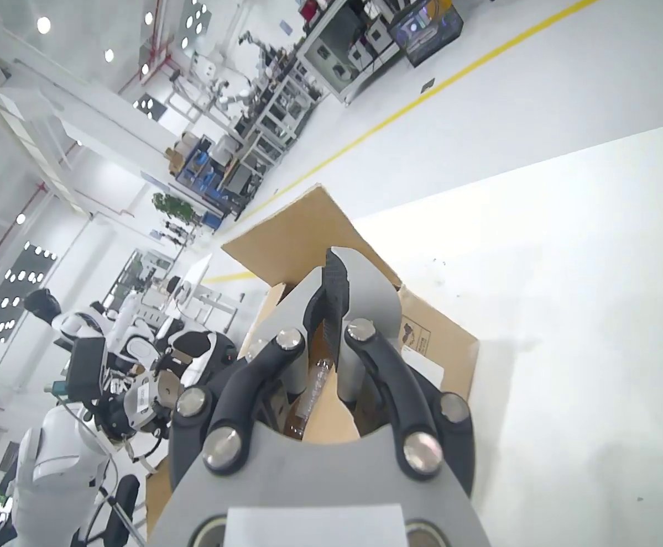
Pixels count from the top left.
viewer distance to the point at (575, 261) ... 284mm
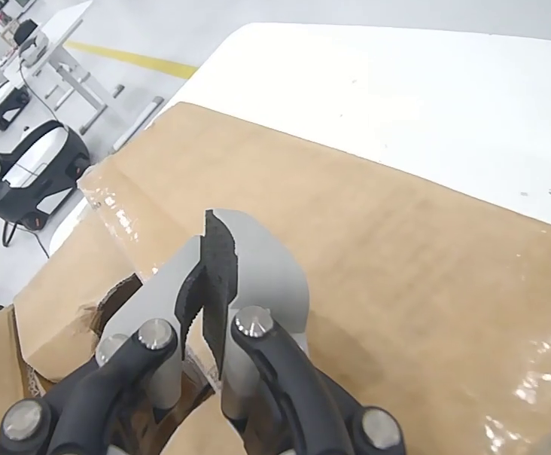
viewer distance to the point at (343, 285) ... 144mm
